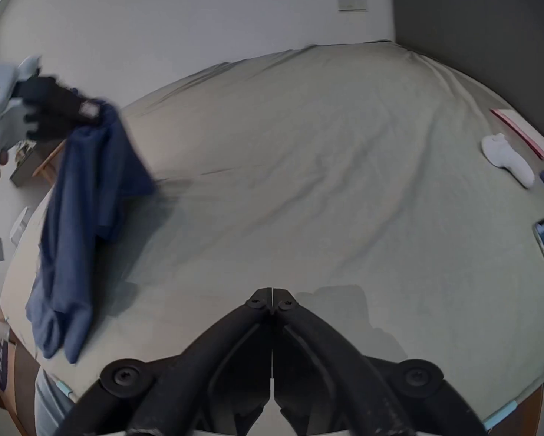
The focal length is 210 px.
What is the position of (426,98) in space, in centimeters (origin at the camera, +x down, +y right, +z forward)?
(-29.4, 39.7, 38.3)

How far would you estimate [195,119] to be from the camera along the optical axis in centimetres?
56.1

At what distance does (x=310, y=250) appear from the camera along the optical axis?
0.237m

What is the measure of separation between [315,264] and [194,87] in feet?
3.252

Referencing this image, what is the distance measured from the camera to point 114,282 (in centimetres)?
26.7

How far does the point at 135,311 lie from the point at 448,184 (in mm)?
477

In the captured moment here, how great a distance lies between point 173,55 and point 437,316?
156.5 centimetres

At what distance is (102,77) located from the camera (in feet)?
3.117

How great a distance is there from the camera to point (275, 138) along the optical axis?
38.9 cm

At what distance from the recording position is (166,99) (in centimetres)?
84.4

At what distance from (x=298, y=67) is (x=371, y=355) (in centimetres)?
89.0

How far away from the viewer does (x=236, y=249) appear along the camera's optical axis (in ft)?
0.854

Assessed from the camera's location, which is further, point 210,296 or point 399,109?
point 399,109

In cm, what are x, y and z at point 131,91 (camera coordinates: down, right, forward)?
(-87.4, -101.1, 109.6)

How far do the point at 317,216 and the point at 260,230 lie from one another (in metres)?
0.074

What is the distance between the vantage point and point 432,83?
42.7 cm

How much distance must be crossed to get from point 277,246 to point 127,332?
23.8 cm

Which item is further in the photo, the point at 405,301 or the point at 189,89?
the point at 189,89

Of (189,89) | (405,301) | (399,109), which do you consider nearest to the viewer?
(405,301)

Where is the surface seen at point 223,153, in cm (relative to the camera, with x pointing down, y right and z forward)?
(-12.6, -9.6, 39.8)

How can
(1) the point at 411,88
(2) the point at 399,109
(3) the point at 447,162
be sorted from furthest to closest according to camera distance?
1. (1) the point at 411,88
2. (2) the point at 399,109
3. (3) the point at 447,162

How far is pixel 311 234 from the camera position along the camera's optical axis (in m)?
0.249

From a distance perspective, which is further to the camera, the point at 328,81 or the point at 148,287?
the point at 328,81
